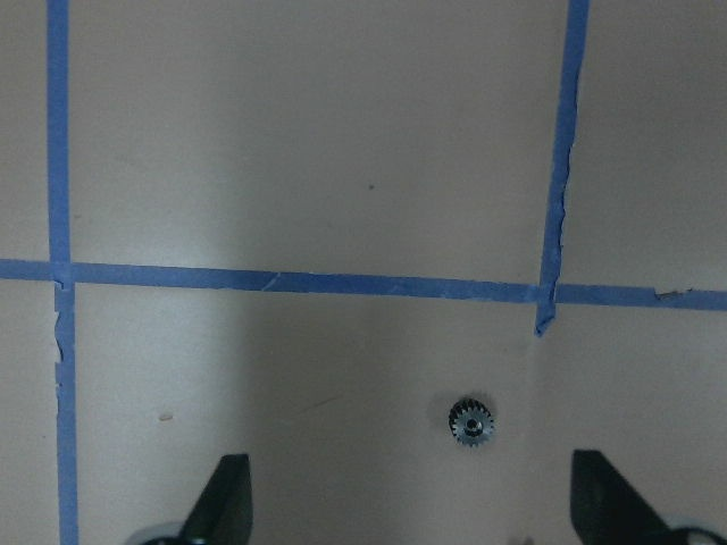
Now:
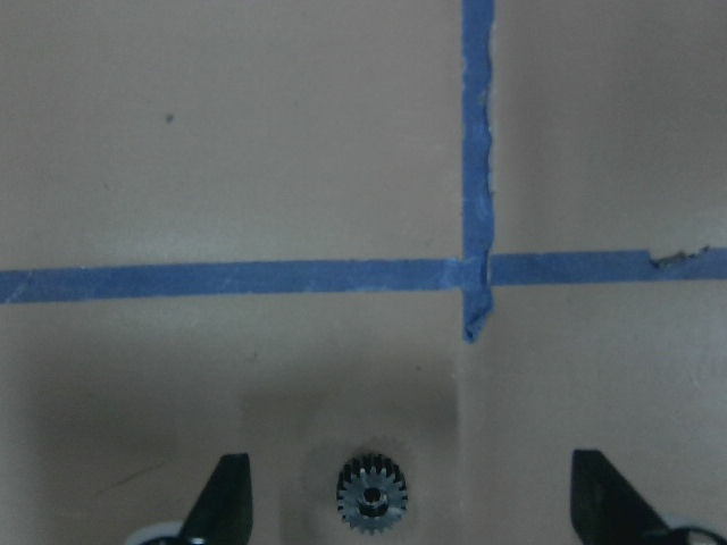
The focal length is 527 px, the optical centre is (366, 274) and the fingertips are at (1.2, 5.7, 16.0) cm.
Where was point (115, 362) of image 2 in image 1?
[322, 331]
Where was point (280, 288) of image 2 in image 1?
[426, 294]
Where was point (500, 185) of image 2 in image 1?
[567, 242]
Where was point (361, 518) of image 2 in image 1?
[465, 436]
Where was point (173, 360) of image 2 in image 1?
[357, 332]
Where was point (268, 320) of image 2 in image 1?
[417, 313]
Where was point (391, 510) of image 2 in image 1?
[484, 433]
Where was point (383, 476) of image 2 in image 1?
[481, 412]
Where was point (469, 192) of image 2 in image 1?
[548, 245]
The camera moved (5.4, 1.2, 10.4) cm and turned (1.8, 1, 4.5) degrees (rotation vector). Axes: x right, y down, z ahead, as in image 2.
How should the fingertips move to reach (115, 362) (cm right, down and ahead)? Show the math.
Same point in image 1: (322, 331)
Lens distortion: small
With the camera's turn undone = (322, 331) rotated by (-1.8, -1, -4.5) degrees = (318, 352)
Parallax in x = 318 - 115 = 203 px
Pixels from centre = 318 - 366 = -48 px
Depth = (focal length * move right - pixels from centre * move ahead) / parallax = (527 * 5.4 - (-48) * 10.4) / 203 = (2845.8 - (-499.2)) / 203 = 3345 / 203 = 16.5 cm
Right of the camera = (x - centre x) * depth / focal length = (115 - 366) * 16.5 / 527 = -7.9 cm
Down from the camera = (y - centre y) * depth / focal length = (362 - 274) * 16.5 / 527 = 2.8 cm
Offset = (right, down, depth) - fingertips = (-7.9, 2.8, 16.5) - (1.2, 5.7, 16.0) = (-9.1, -2.9, 0.5) cm
Between the fingers? no
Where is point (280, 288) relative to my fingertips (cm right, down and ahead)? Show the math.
Same point in image 1: (426, 294)
Lens distortion: small
With the camera's turn undone = (426, 294) rotated by (-1.8, -1, -4.5) degrees = (419, 306)
Parallax in x = 419 - 280 = 139 px
Pixels from centre = 419 - 366 = 53 px
Depth = (focal length * move right - pixels from centre * move ahead) / parallax = (527 * 5.4 - 53 * 10.4) / 139 = (2845.8 - 551.2) / 139 = 2294.6 / 139 = 16.5 cm
Right of the camera = (x - centre x) * depth / focal length = (280 - 366) * 16.5 / 527 = -2.7 cm
Down from the camera = (y - centre y) * depth / focal length = (288 - 274) * 16.5 / 527 = 0.4 cm
Offset = (right, down, depth) - fingertips = (-2.7, 0.4, 16.5) - (1.2, 5.7, 16.0) = (-3.9, -5.3, 0.5) cm
Between the fingers? no
